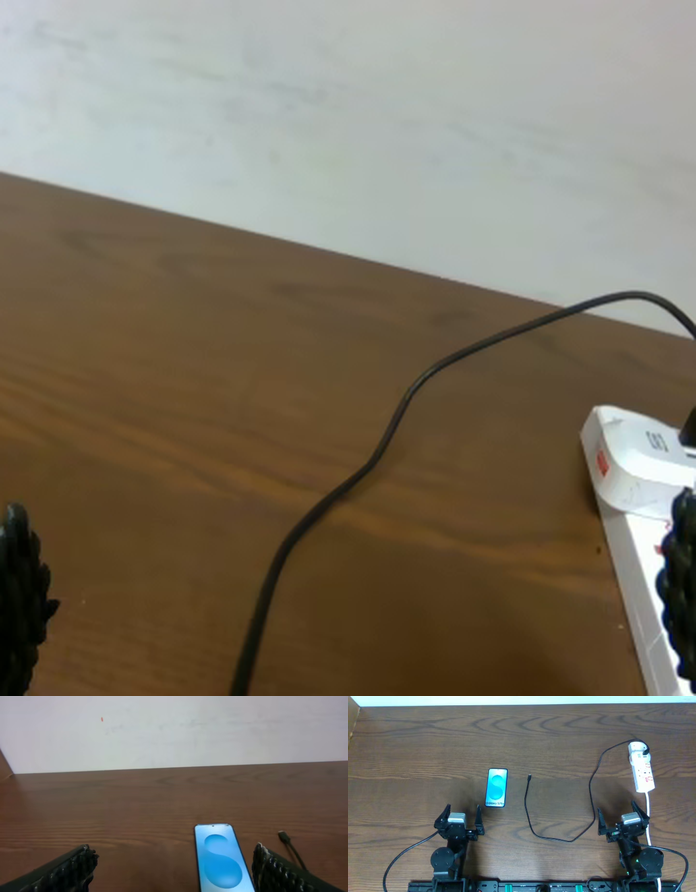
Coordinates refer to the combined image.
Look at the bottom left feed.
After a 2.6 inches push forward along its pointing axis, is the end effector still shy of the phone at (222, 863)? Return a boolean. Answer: True
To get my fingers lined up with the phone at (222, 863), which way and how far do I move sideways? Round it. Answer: Right 3 inches.
